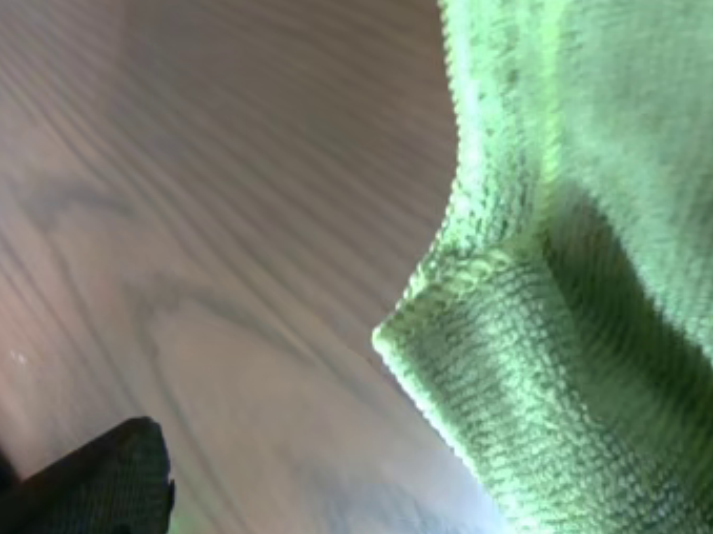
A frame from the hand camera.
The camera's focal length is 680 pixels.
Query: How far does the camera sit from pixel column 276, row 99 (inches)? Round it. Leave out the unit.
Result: 8
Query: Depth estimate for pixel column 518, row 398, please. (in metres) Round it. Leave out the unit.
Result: 0.11
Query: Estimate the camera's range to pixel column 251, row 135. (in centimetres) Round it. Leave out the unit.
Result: 20
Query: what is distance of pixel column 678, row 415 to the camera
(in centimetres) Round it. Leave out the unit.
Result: 10
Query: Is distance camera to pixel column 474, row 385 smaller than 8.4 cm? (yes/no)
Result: no
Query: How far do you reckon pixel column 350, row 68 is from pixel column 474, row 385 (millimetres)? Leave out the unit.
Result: 92
